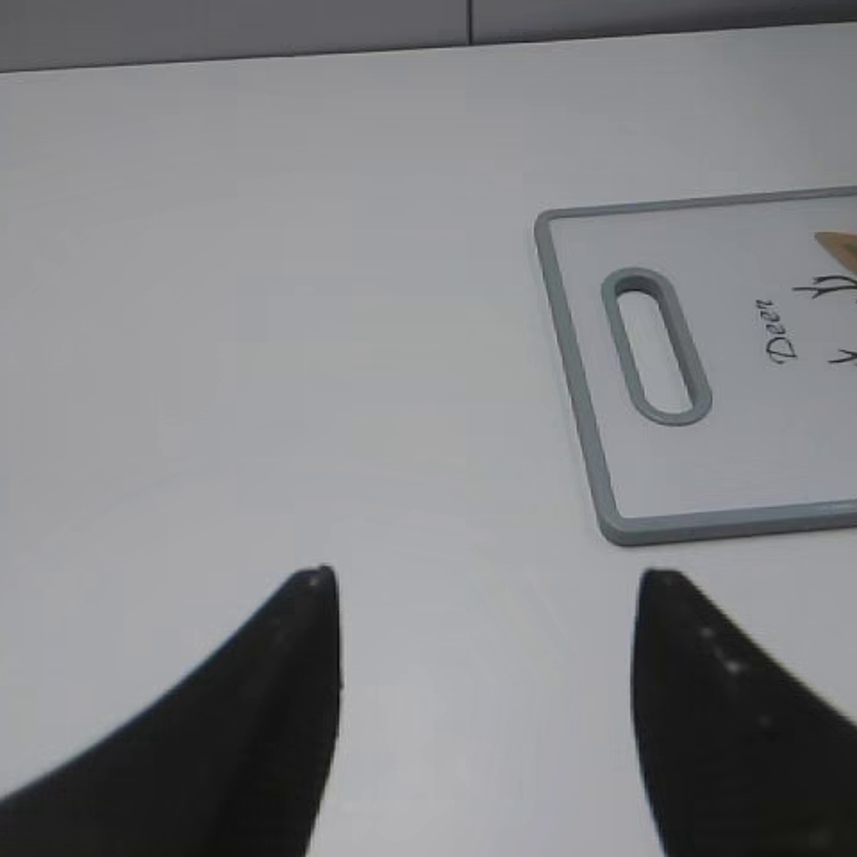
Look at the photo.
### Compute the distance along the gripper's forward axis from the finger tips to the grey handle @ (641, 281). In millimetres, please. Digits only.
378

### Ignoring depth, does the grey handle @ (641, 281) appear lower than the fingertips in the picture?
no

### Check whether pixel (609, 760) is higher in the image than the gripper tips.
no

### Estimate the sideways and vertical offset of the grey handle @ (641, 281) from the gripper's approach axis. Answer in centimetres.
9.0 to the right, then 3.4 down

